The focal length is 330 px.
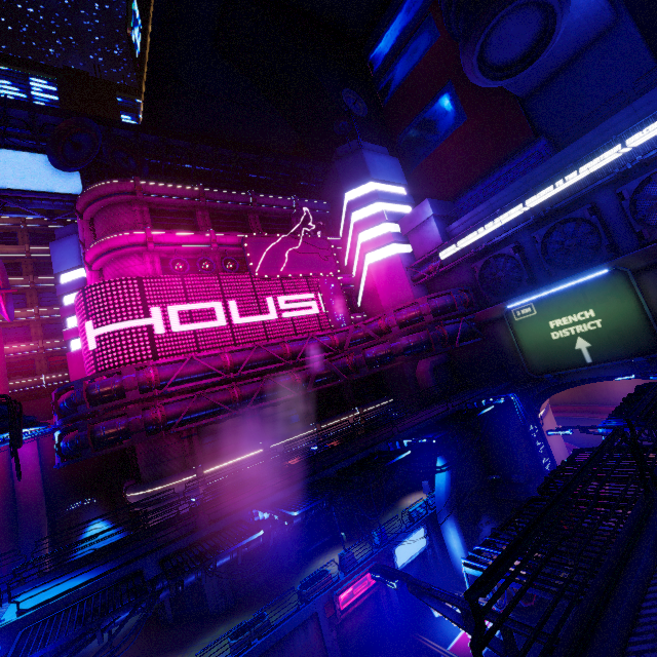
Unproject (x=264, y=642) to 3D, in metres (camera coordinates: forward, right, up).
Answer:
(17.45, -3.41, -16.66)

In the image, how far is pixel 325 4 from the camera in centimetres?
4669

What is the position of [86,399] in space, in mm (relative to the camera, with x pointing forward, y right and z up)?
(20094, -14788, -4364)

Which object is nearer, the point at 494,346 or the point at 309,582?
the point at 309,582

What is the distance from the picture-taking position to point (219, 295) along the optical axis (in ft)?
88.0

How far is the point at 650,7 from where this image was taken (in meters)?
27.7

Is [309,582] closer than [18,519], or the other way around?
[309,582]

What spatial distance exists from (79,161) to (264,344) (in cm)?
2151

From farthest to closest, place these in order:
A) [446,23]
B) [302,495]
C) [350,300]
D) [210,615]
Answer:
[350,300], [446,23], [210,615], [302,495]

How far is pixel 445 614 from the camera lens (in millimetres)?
4770

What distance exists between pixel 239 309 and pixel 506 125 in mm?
31138

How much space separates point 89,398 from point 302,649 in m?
19.2

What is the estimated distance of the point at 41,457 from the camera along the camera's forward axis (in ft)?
95.9

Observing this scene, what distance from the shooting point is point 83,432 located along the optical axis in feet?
63.6

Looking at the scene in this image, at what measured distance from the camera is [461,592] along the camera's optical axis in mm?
23469

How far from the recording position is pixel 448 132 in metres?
37.2

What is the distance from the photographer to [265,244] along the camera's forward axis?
101ft

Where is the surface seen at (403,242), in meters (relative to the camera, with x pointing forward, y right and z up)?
(35.62, 8.18, 9.30)

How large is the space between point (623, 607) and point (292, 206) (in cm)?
3660

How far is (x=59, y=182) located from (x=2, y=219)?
25.3 m

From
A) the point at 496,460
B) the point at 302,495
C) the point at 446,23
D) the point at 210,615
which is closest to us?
the point at 302,495

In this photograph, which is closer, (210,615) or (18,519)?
(210,615)

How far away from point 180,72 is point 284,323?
48.4 metres
